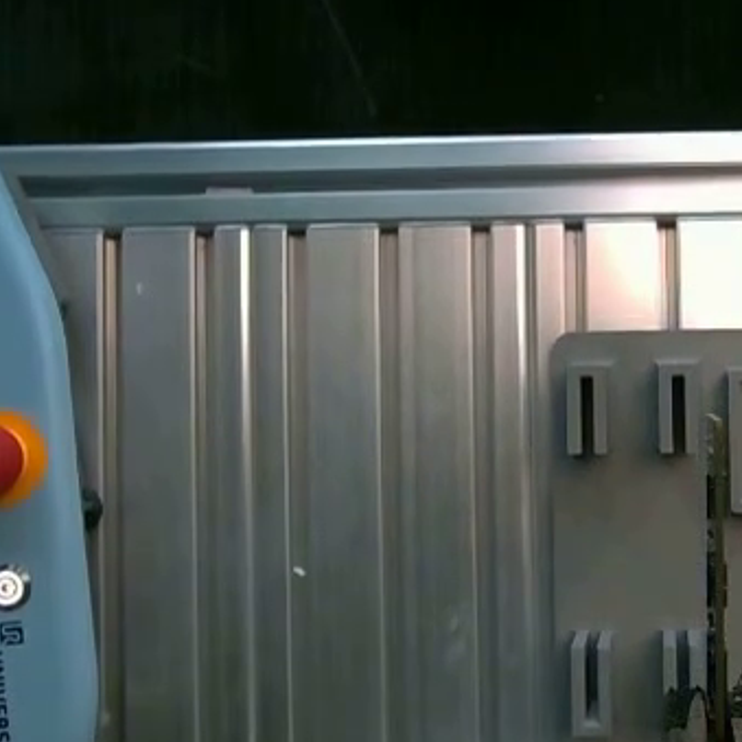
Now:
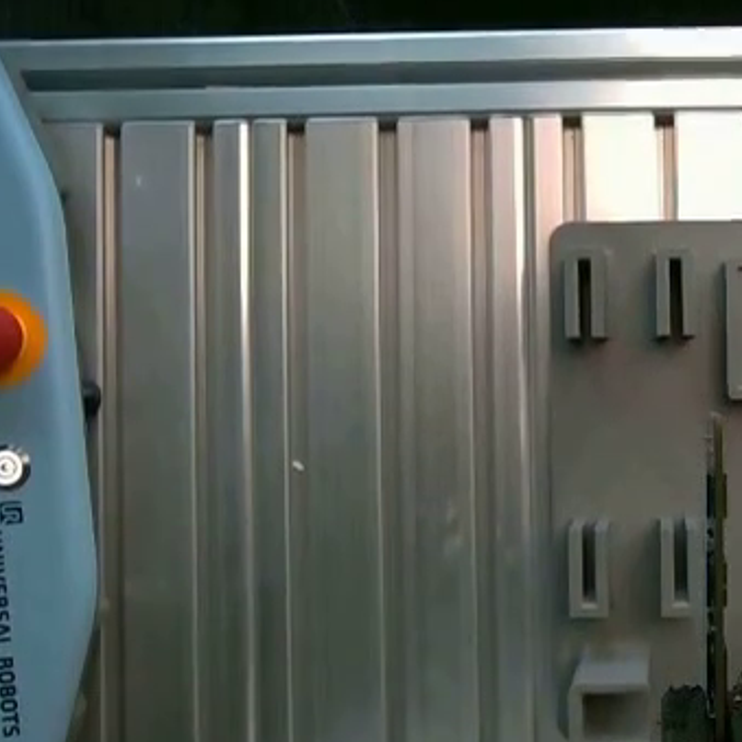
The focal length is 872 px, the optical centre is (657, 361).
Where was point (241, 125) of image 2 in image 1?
[242, 231]
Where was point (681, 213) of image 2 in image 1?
[684, 319]
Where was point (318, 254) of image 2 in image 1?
[319, 361]
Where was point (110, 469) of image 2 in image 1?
[111, 576]
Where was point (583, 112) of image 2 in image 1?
[585, 218]
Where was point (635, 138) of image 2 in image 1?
[638, 243]
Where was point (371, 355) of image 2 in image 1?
[372, 463]
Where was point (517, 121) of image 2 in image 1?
[519, 227]
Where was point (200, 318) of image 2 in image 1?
[201, 425]
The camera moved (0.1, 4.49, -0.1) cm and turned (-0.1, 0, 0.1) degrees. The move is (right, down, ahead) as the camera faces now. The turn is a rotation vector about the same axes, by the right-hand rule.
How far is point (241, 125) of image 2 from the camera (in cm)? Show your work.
Match in image 1: (242, 231)
Lens distortion: small
Corrected for the turn = (242, 231) rotated by (0.1, 0, -0.1) degrees = (242, 230)
Disparity in y = 230 - 125 = 105 px
Pixels from centre = 230 - 361 = -131 px
Depth = (focal length * move down - pixels from centre * move ahead) / disparity = (872 * 4.49 - (-131) * (-0.1)) / 105 = (3915.28 - 13.1) / 105 = 3902.18 / 105 = 37.2 cm
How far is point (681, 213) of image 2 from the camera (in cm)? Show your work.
Match in image 1: (684, 319)
Lens distortion: small
Corrected for the turn = (684, 319) rotated by (0.1, 0, -0.1) degrees = (684, 317)
Disparity in y = 317 - 213 = 104 px
Pixels from centre = 317 - 361 = -44 px
Depth = (focal length * move down - pixels from centre * move ahead) / disparity = (872 * 4.49 - (-44) * (-0.1)) / 104 = (3915.28 - 4.4) / 104 = 3910.88 / 104 = 37.6 cm
